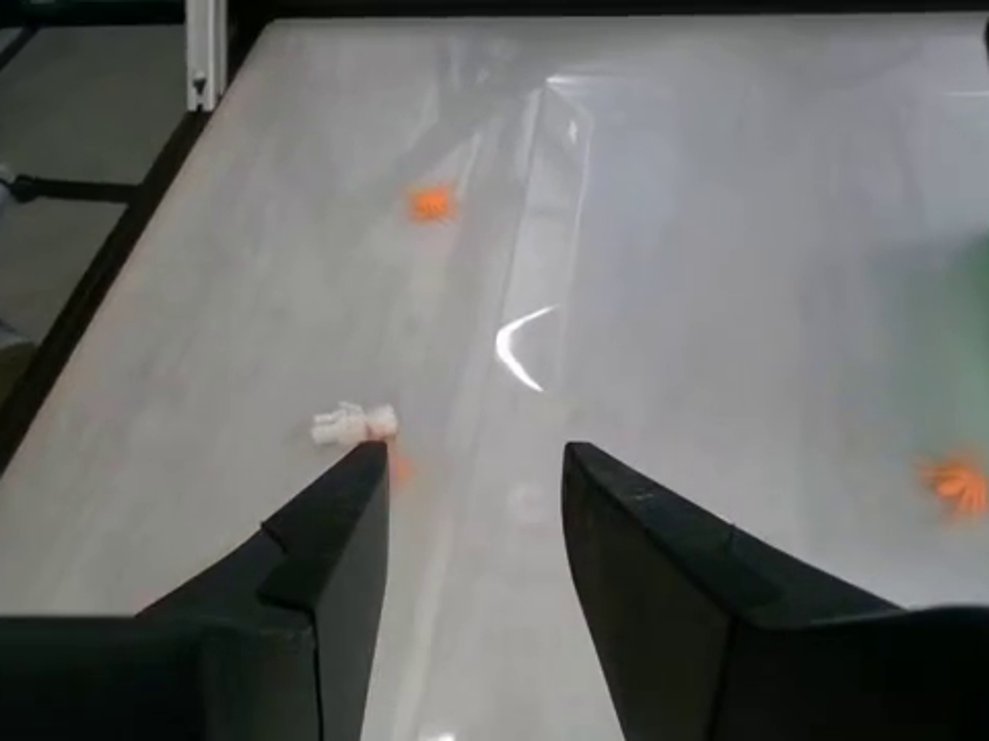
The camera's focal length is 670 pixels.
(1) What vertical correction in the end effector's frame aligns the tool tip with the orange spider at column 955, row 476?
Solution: 2.7 in down
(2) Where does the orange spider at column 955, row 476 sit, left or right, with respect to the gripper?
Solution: right
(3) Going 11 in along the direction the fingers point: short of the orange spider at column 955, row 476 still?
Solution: no
